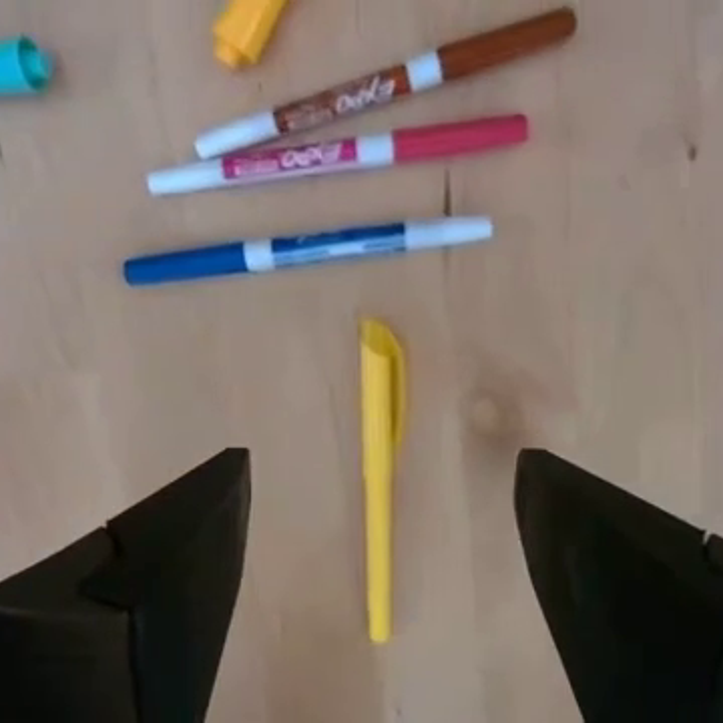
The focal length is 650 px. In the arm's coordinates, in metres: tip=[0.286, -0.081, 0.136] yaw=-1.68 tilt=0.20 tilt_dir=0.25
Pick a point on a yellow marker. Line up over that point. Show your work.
Yellow marker: pixel (382, 350)
Where the gripper would land: (381, 364)
Error right in the image ≈ 0.000 m
Error up in the image ≈ 0.005 m
Image right, in the arm's axes = (cos(yaw), sin(yaw)) = (cos(-1.68), sin(-1.68)) = (-0.109, -0.994)
Image up, in the arm's axes = (-sin(yaw), cos(yaw)) = (0.994, -0.109)
Move = error right × image right + error up × image up = 0.000 × (-0.109, -0.994) + 0.005 × (0.994, -0.109) = (0.005, -0.001) m
Target = tip + move = (0.286, -0.081) + (0.005, -0.001) = (0.291, -0.082) m
Distance to move = √(0.005² + (-0.001)²) = 0.005 m
Lined up to begin with (within 0.02 m)? 0.005 < 0.02, so yes
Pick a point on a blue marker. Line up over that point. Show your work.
Blue marker: pixel (266, 254)
Where the gripper would land: (381, 364)
Error right in the image ≈ -0.042 m
Error up in the image ≈ 0.040 m
Image right, in the arm's axes = (cos(yaw), sin(yaw)) = (cos(-1.68), sin(-1.68)) = (-0.109, -0.994)
Image up, in the arm's axes = (-sin(yaw), cos(yaw)) = (0.994, -0.109)
Move = error right × image right + error up × image up = -0.042 × (-0.109, -0.994) + 0.040 × (0.994, -0.109) = (0.044, 0.037) m
Target = tip + move = (0.286, -0.081) + (0.044, 0.037) = (0.330, -0.044) m
Distance to move = √(0.044² + 0.037²) = 0.057 m
Lined up to begin with (within 0.02 m)? 0.057 ≥ 0.02, so no
